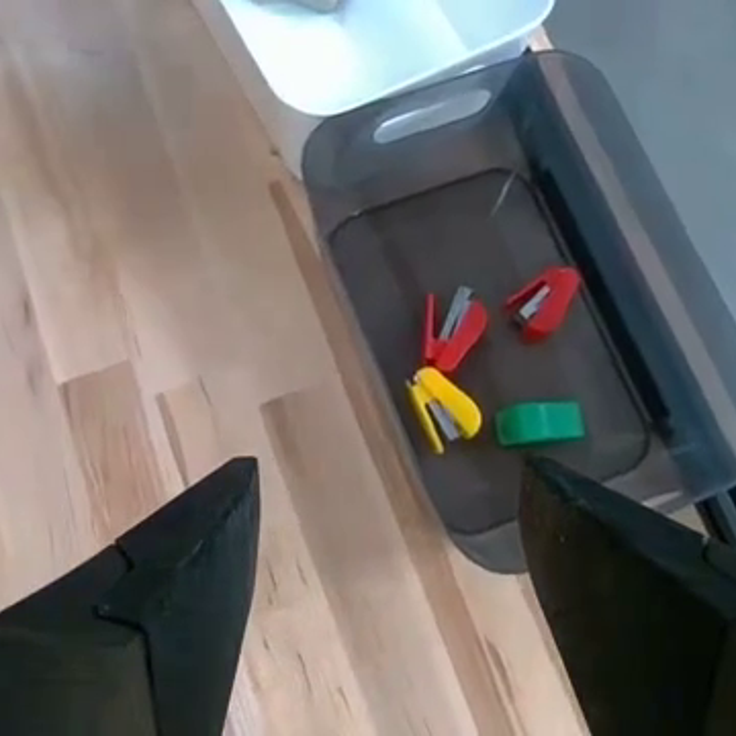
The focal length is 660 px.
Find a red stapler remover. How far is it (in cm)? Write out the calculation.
Location: (548, 301)
Endpoints: (520, 323), (579, 278)
Span in pixels = √((579 - 520)² + (323 - 278)²) = 74 px
True span ≈ 3.7 cm
Depth = focal length × true span / span in pixels = 660 × 3.7 / 74 = 33.0 cm
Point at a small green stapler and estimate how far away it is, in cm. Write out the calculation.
Location: (538, 422)
Endpoints: (495, 424), (583, 424)
Span in pixels = 583 - 495 = 88 px
True span ≈ 4.0 cm
Depth = focal length × true span / span in pixels = 660 × 4.0 / 88 = 30.0 cm
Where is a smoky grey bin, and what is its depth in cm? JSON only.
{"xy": [687, 389], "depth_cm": 30.4}
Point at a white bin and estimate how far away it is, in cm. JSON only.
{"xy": [385, 48], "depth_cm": 37.2}
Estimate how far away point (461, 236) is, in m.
0.349
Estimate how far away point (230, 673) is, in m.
0.088
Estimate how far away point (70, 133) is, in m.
0.358
